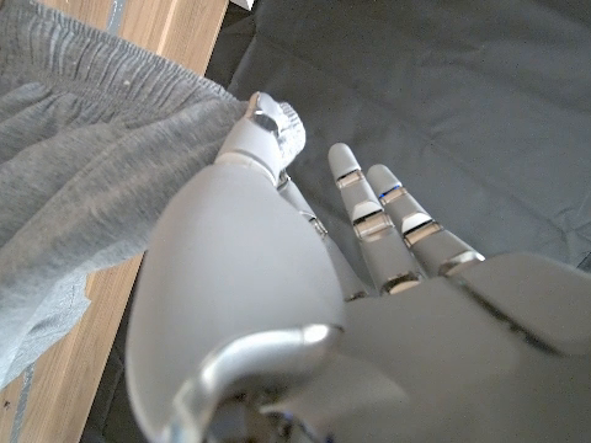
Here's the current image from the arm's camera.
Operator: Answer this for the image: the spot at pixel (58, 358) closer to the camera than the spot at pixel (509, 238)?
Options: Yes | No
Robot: Yes
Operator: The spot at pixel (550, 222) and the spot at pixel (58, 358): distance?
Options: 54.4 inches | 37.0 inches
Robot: 37.0 inches
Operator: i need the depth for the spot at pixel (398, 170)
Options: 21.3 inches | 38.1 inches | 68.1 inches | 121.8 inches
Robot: 21.3 inches
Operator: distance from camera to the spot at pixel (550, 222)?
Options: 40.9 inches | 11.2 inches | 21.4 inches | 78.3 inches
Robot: 21.4 inches
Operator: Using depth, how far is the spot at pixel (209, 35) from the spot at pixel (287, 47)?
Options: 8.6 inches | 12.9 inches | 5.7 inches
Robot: 5.7 inches
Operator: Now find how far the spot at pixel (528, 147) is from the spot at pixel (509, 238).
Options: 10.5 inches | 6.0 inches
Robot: 6.0 inches
